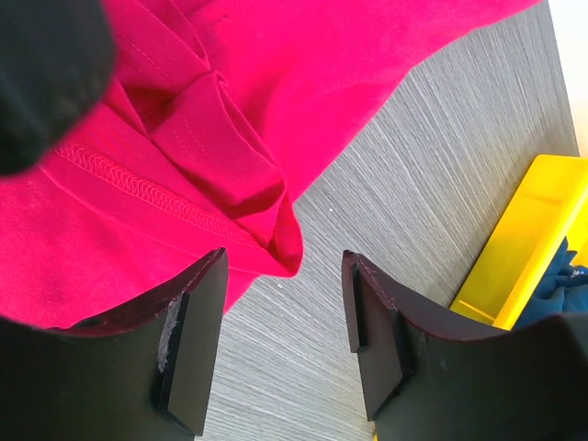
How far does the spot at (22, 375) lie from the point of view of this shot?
It's roughly 0.042 metres from the lens.

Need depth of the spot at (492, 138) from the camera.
Depth: 0.323 metres.

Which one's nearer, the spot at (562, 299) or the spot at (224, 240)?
The spot at (224, 240) is in front.

